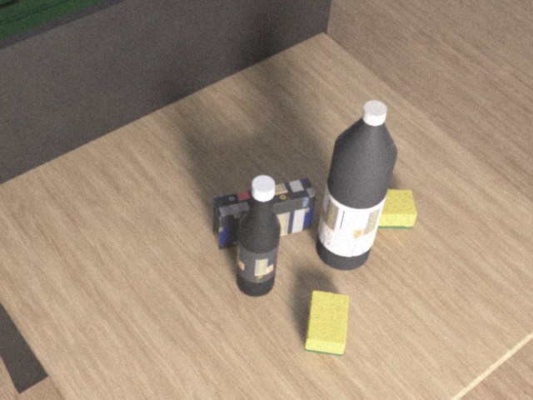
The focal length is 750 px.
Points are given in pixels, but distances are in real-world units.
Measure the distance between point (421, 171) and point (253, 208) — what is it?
1.439 feet

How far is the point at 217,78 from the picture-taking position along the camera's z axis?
1445 millimetres

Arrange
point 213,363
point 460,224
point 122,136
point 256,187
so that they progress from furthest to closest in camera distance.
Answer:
point 122,136, point 460,224, point 213,363, point 256,187

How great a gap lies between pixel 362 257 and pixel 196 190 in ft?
1.005

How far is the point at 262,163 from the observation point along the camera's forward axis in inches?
52.14

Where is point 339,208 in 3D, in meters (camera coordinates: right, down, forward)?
(0.105, 0.013, 1.084)

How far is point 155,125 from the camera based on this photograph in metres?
1.368

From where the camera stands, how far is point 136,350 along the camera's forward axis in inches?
42.62

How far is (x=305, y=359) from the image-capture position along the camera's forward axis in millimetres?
1089

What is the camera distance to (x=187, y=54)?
1346 millimetres

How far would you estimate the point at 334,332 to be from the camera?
108.1 cm

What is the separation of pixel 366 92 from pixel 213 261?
1.617 ft

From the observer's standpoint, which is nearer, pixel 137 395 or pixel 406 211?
pixel 137 395

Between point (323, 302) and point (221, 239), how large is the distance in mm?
191

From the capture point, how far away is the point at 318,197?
4.212ft

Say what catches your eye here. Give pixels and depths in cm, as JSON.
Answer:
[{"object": "bottle", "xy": [356, 190], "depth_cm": 104.1}]

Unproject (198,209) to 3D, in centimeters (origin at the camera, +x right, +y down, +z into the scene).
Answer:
(-11.3, 1.6, 125.1)

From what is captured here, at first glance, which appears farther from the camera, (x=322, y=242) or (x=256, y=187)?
(x=322, y=242)
